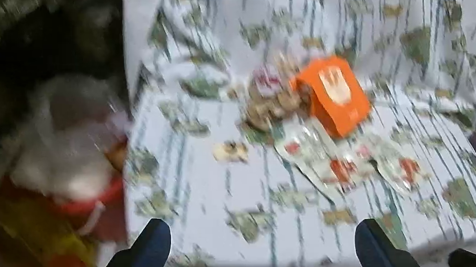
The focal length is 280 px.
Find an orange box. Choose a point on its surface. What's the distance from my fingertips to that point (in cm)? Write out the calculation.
Where the fingertips would meet: pixel (262, 219), depth ~ 13.1 cm
Orange box: pixel (338, 103), depth ~ 37.1 cm
Ahead = object depth - fingertip depth = 37.1 - 13.1 = 24.0 cm
Right of the fingertips ~ 10.3 cm
Down from the fingertips ~ -9.2 cm
Distance = sqrt(ahead**2 + right**2 + down**2) = sqrt(24.0**2 + 10.3**2 + (-9.2)**2) = 27.7 cm
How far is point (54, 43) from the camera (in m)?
0.383
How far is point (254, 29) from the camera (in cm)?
43.4
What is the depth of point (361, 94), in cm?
39.7
